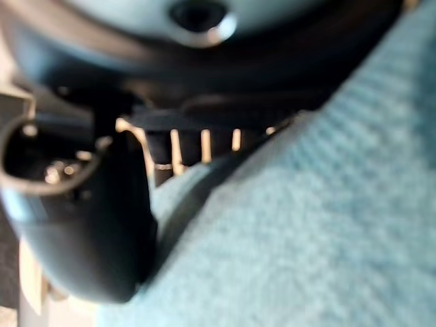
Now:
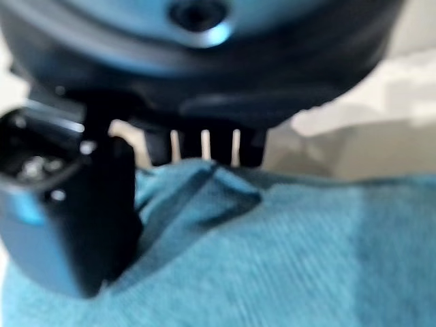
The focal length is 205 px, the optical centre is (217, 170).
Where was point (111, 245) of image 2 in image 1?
on the gripper
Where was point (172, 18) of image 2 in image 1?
on the gripper
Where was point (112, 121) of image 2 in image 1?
on the gripper
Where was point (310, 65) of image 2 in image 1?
on the gripper
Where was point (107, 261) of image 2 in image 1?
on the gripper
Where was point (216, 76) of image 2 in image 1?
on the gripper
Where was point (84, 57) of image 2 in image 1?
on the gripper
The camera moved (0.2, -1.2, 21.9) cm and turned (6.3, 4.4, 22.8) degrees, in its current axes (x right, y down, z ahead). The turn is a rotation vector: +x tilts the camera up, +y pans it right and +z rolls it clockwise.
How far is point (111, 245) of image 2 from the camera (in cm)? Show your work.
Same point in image 1: it moves with the camera, so can't triangulate
Depth ≈ 6.5 cm
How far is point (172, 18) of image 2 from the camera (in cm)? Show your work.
Same point in image 1: it moves with the camera, so can't triangulate
Depth ≈ 3.7 cm
